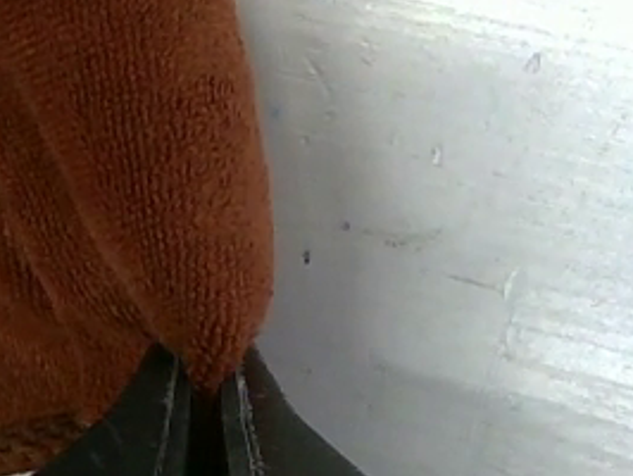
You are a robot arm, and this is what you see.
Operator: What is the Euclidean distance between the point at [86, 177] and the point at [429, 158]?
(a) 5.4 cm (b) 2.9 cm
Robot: a
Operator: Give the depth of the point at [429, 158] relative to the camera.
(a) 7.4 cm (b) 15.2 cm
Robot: b
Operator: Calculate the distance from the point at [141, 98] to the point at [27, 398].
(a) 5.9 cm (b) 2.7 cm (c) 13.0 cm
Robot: a
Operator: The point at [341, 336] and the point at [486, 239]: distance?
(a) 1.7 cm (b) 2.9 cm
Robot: b
